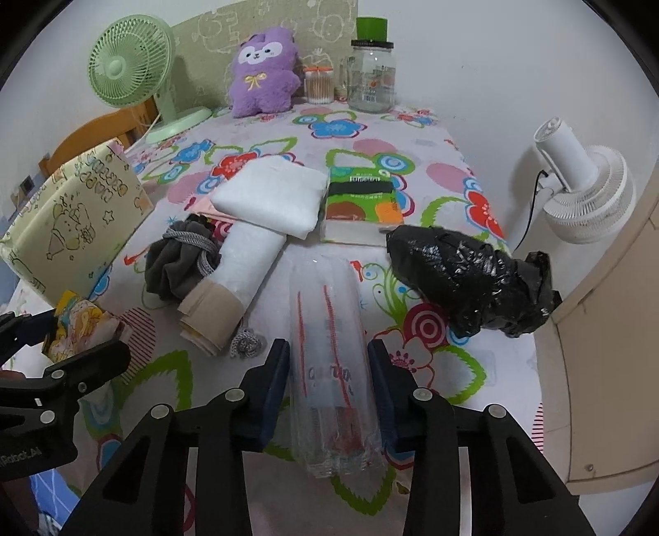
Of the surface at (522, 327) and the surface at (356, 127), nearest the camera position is the surface at (522, 327).
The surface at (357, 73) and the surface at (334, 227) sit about 34.5 centimeters from each other.
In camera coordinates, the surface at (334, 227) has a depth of 16.9 centimeters.
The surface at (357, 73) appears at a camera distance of 31.3 centimeters.
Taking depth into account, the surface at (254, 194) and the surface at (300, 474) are 16.6 centimeters apart.
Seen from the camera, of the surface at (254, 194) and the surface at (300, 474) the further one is the surface at (254, 194).
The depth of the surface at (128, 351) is 9.9 centimeters.
